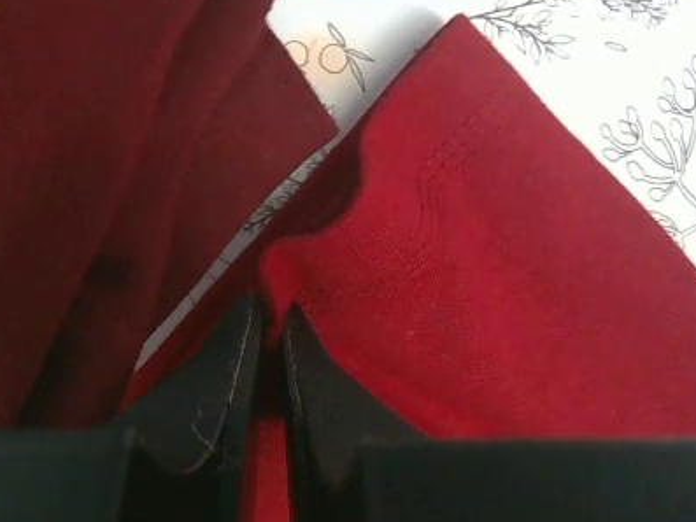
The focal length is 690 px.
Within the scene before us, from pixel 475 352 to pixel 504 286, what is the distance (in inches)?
0.67

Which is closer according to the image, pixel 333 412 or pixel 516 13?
pixel 333 412

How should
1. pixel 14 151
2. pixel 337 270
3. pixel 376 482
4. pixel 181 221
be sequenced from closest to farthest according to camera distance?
pixel 376 482, pixel 14 151, pixel 181 221, pixel 337 270

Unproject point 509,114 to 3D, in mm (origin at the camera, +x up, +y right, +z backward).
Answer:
(34, 37, -163)

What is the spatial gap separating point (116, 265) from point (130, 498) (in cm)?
6.3

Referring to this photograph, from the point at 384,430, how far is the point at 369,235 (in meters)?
0.076

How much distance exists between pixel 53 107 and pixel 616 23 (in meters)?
0.140

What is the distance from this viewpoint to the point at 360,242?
15.3cm

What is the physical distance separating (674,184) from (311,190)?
0.312 feet

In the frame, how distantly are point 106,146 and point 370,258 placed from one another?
0.077 m

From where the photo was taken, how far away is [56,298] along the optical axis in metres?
0.088

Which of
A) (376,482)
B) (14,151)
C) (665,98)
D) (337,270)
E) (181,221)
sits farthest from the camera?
(665,98)

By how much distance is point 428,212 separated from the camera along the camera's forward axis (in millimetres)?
158

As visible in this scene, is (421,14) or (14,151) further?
(421,14)

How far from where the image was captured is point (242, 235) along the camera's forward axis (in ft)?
0.489

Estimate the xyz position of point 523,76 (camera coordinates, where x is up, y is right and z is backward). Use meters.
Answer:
(0.045, 0.042, -0.169)

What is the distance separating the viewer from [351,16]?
158 mm

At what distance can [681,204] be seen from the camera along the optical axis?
0.183 meters

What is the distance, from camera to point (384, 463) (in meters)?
0.040

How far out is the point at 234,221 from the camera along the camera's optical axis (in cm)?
12.4

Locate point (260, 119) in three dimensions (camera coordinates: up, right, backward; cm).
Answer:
(2.5, -1.6, -12.2)

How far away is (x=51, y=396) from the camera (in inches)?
3.81

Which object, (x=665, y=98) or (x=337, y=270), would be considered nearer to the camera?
(x=337, y=270)
